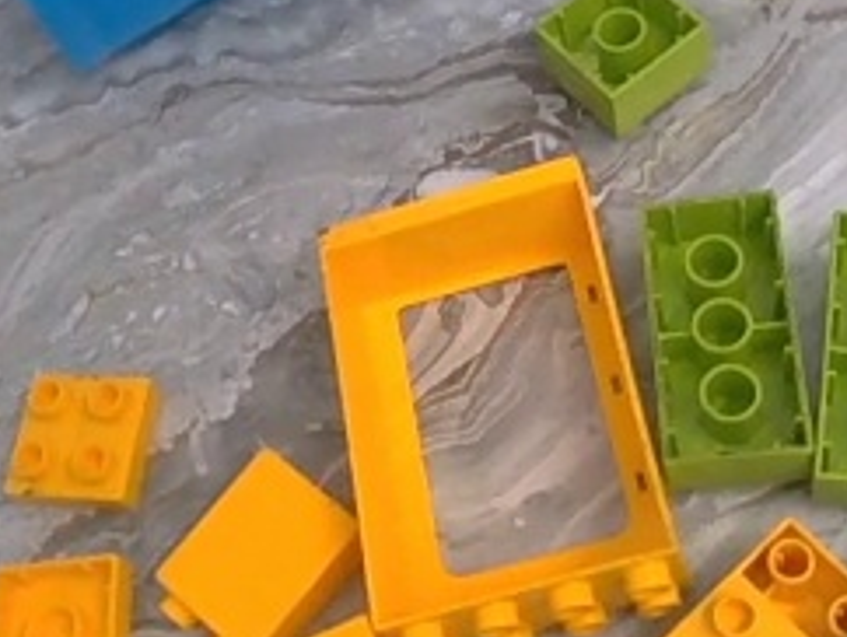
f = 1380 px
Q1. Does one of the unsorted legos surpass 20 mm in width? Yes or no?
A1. yes

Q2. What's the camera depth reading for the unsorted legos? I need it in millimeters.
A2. Somewhere near 314 mm.

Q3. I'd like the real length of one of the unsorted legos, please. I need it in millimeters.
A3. Around 68 mm, longest side.

